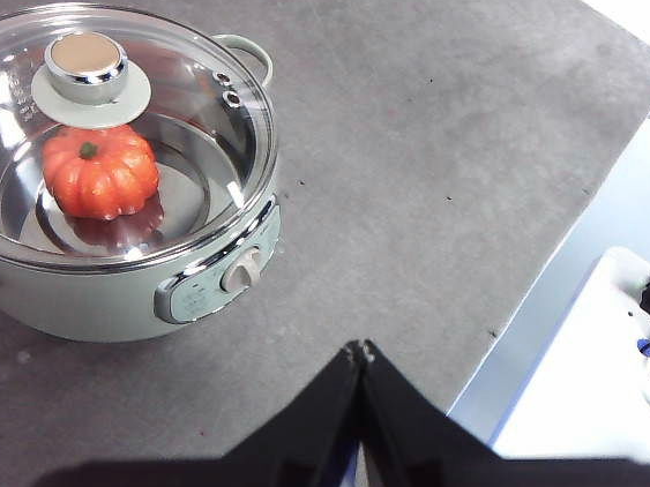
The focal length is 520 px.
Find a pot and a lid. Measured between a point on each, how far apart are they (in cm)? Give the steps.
Pot: pixel (51, 309), depth ~ 36.9 cm
Lid: pixel (214, 126), depth ~ 46.5 cm
Gap in the image plane ~ 17.5 cm
Depth gap = 46.5 - 36.9 = 9.6 cm
Distance = sqrt(gap in the image plane**2 + depth gap**2) = sqrt(17.5**2 + 9.6**2) = 20.0 cm
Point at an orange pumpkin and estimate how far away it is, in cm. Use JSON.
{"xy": [101, 171], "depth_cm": 38.2}
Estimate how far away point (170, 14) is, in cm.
63.7
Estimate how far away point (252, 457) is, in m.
0.077
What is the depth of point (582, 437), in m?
0.465
